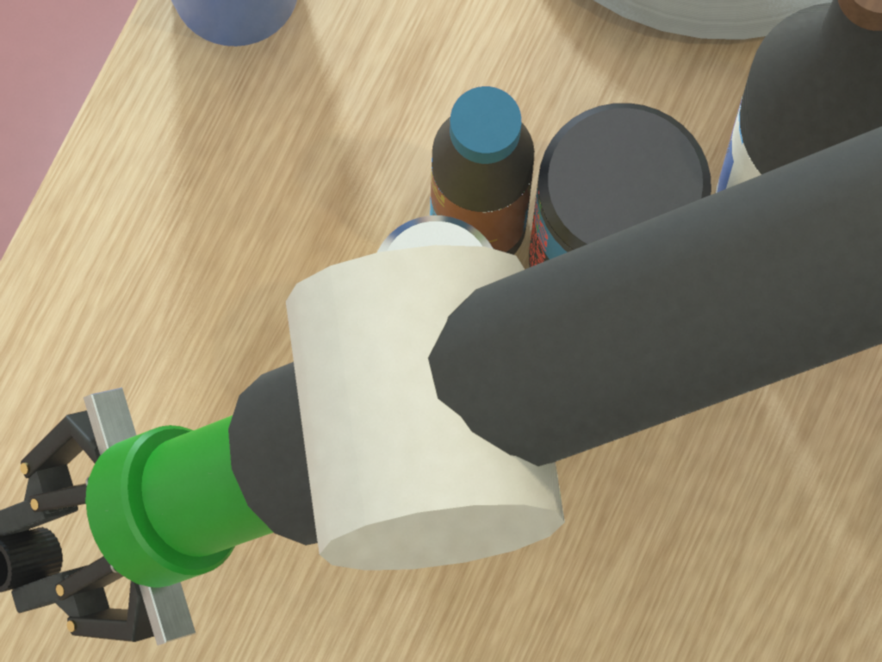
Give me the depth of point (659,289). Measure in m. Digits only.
1.07

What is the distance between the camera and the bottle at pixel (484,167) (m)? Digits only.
1.38

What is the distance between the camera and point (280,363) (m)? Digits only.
1.47

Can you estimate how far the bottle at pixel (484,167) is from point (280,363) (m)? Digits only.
0.16

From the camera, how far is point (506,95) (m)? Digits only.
1.37

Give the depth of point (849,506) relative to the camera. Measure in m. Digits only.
1.45

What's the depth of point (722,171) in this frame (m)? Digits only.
1.42

